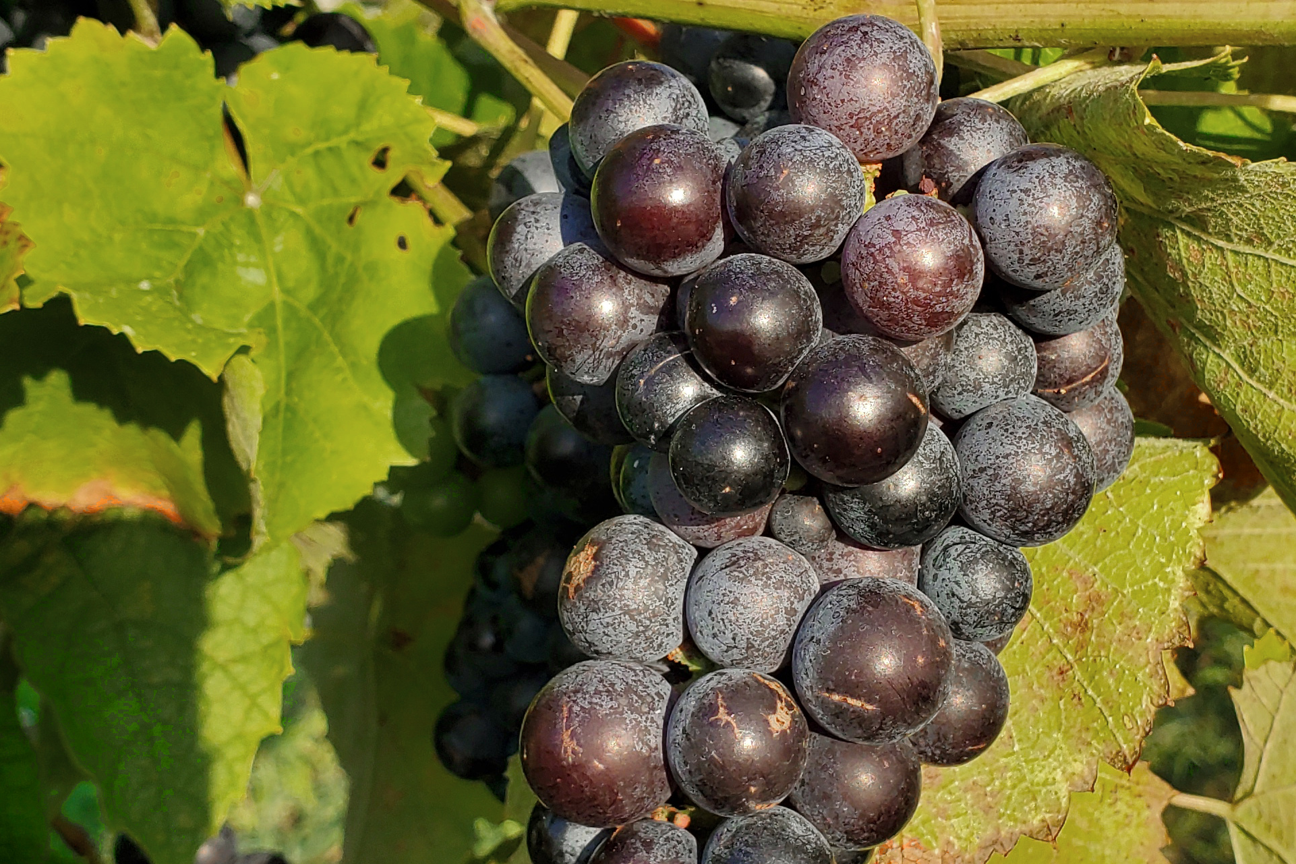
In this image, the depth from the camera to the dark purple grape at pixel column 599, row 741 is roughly 23.7 cm.
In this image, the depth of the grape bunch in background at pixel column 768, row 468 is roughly 23.7 cm.
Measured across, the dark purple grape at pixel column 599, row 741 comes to 1.9 cm.
